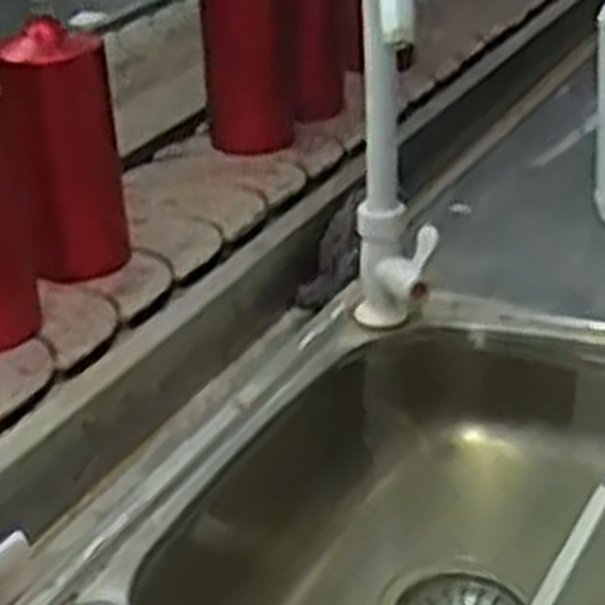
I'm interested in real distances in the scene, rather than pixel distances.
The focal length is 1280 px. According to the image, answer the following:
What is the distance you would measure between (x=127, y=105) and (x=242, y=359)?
0.550 m

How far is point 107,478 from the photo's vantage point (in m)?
0.853

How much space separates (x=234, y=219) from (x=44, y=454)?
1.225 ft

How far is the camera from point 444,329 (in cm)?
94.6

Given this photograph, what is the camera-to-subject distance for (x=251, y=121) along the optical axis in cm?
126.2

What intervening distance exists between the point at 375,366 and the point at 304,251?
15.3cm

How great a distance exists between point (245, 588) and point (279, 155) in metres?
0.891

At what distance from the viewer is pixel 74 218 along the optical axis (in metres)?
1.000

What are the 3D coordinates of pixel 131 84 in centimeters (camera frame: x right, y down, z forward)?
(-19.5, -24.6, 149.5)

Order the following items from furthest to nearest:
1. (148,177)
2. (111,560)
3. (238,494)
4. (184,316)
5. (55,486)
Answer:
(238,494), (148,177), (184,316), (55,486), (111,560)

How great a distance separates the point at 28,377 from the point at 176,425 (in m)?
0.113

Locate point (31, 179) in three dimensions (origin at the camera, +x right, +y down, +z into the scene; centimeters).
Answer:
(-20.0, -9.0, 96.6)

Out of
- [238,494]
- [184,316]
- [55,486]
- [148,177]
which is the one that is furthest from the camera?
[238,494]

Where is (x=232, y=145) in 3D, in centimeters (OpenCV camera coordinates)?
(-6.8, -15.1, 127.0)

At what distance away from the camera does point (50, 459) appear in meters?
0.794

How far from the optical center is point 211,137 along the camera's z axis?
128.7 centimetres

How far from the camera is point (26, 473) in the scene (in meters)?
0.776

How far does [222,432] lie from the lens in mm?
847

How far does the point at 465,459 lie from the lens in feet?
3.031

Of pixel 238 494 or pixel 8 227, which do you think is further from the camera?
pixel 238 494

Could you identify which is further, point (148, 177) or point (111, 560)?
point (148, 177)

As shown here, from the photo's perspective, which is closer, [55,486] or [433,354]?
[55,486]

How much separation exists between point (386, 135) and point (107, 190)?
0.238 metres
